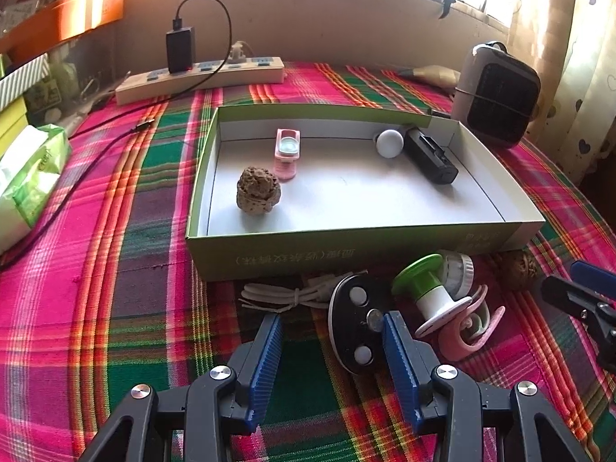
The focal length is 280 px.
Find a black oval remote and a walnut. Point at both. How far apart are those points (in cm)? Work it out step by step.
Black oval remote: at (355, 325), depth ≈ 11.3 cm
Walnut: at (258, 190), depth ≈ 15.0 cm
Difference across the image ≈ 8.2 cm
Depth difference = 15.0 - 11.3 = 3.7 cm
Straight-line distance = √(difference across the image² + depth difference²) = √(8.2² + 3.7²) = 9.0 cm
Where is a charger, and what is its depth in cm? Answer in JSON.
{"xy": [180, 50], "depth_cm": 26.8}
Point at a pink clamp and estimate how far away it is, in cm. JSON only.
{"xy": [467, 326], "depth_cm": 12.8}
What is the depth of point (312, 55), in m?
0.460
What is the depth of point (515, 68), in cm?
23.0
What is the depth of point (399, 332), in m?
0.098
